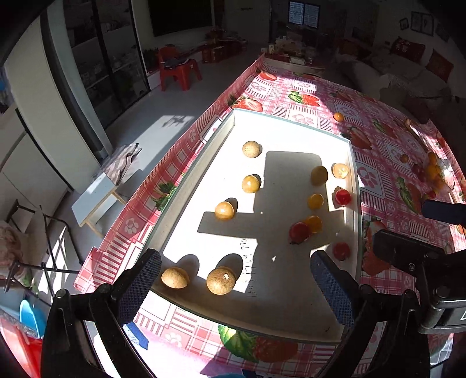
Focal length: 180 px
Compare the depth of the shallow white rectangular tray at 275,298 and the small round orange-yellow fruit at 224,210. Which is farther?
the small round orange-yellow fruit
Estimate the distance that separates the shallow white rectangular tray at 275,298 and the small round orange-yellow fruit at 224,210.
10.7 cm
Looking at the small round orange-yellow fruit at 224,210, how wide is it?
2.1 cm
